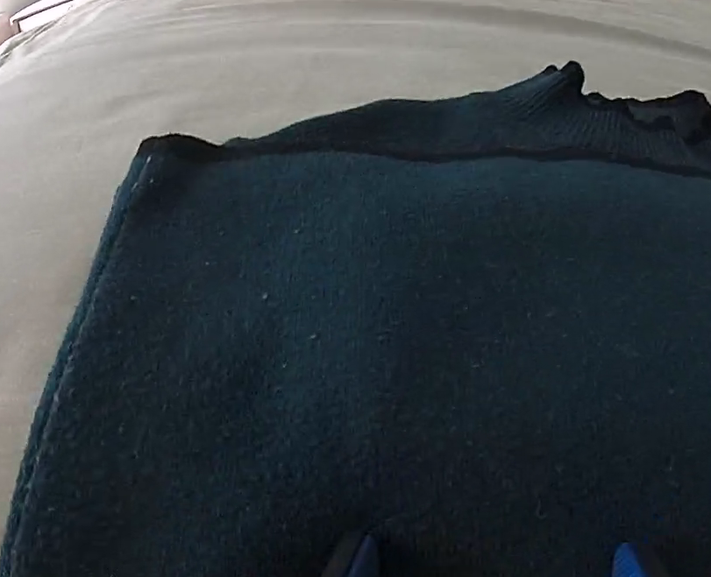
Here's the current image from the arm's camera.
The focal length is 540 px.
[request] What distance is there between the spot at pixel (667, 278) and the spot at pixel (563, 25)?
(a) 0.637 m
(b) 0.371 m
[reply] (b)
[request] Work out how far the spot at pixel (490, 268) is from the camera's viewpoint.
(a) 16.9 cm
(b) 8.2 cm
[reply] (a)
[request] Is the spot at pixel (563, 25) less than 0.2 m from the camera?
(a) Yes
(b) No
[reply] (b)
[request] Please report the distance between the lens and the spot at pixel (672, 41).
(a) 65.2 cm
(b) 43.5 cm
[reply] (b)
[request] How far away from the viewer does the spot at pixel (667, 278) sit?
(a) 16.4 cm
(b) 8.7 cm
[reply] (a)
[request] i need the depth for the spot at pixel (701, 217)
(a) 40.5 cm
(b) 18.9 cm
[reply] (b)
